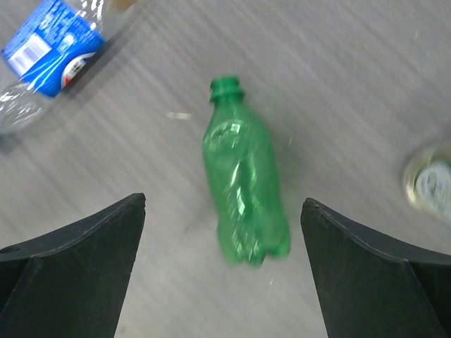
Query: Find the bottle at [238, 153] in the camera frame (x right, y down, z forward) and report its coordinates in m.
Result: (0.009, -0.012, 0.219)
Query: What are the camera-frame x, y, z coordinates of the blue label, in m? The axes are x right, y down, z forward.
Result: (-0.153, -0.113, 0.244)
